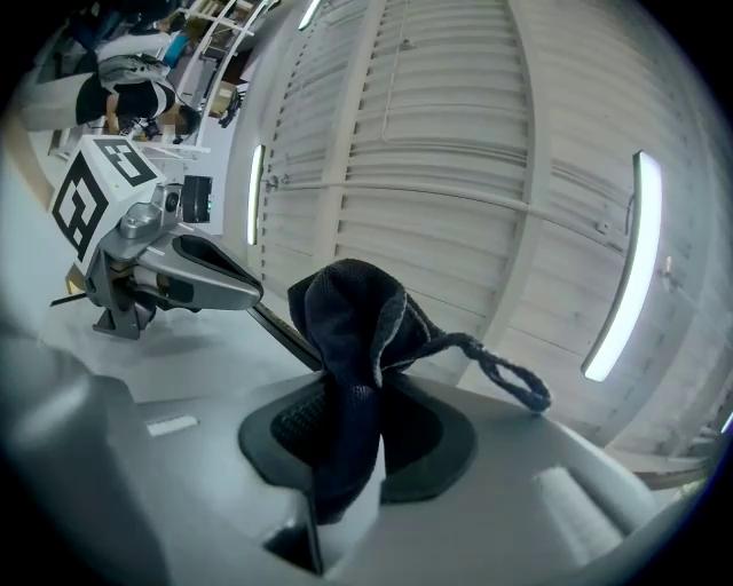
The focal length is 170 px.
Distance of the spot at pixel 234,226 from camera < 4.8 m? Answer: yes
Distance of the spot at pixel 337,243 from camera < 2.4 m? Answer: yes
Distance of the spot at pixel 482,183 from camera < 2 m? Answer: yes
